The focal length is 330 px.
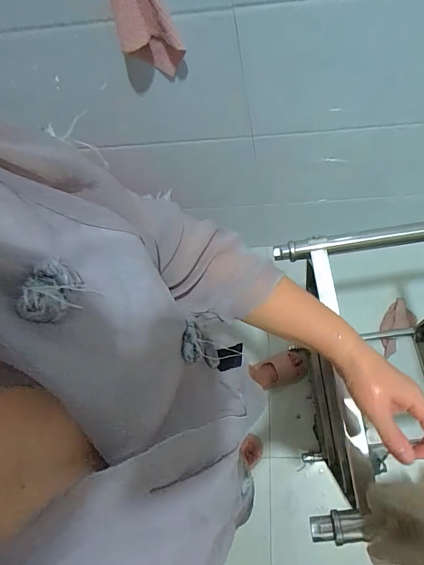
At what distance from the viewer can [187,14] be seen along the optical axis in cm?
61.7

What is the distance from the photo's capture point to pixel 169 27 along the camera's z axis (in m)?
0.603

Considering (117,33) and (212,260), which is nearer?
(212,260)

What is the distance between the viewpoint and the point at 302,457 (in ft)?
3.462

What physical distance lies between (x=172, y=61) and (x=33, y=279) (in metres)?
0.670

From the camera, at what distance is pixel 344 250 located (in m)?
0.484

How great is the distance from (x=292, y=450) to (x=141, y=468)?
1.044m

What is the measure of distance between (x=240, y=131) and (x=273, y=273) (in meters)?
0.646

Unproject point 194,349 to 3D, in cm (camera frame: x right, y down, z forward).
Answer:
(-0.9, 5.2, 26.1)

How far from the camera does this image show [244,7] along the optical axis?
22.94 inches

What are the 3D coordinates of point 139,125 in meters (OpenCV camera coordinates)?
(-0.168, -0.398, 0.882)

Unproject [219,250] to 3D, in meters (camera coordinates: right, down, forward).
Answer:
(0.012, -0.030, 0.321)

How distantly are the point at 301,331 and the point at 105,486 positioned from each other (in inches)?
7.99

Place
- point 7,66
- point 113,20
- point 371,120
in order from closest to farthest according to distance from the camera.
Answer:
point 113,20, point 7,66, point 371,120

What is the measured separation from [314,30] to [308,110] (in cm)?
34.1

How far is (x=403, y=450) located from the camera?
267 millimetres

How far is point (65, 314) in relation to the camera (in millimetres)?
179

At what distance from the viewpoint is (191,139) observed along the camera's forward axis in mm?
894

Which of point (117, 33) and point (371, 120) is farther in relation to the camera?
point (371, 120)

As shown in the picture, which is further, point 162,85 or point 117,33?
point 162,85

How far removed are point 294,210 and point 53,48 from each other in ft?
2.522

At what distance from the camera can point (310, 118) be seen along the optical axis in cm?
102.7

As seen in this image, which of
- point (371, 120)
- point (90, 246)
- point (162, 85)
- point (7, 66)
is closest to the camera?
point (90, 246)
